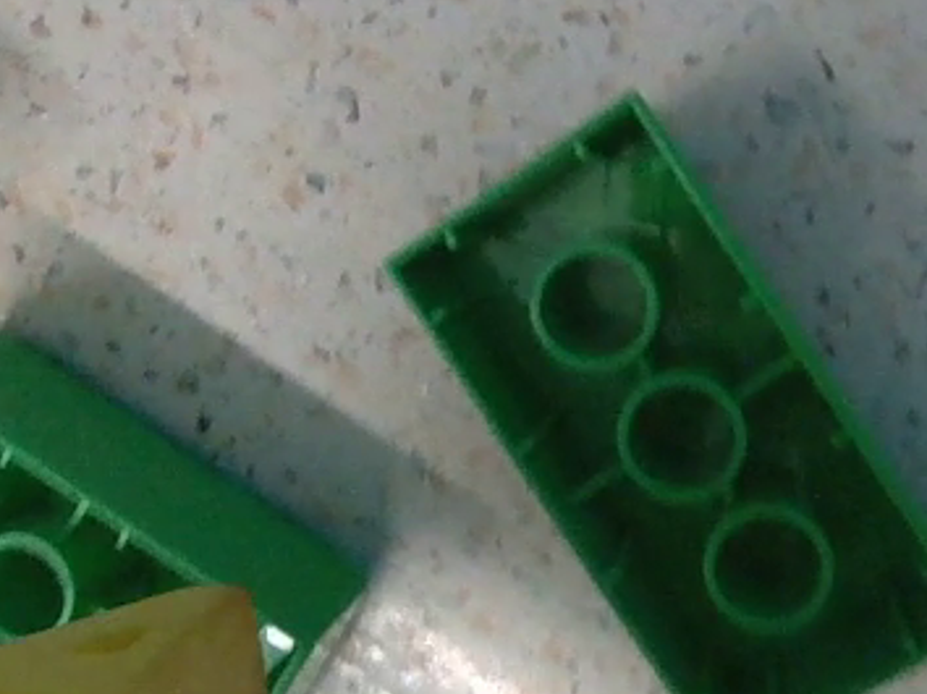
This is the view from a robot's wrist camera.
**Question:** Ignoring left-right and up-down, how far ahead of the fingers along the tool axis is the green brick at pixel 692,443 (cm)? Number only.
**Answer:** 2.4

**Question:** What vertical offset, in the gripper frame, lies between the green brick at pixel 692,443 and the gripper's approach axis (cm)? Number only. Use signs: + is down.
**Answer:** -0.4

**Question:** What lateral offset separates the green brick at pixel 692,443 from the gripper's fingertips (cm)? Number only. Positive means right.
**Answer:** +0.7

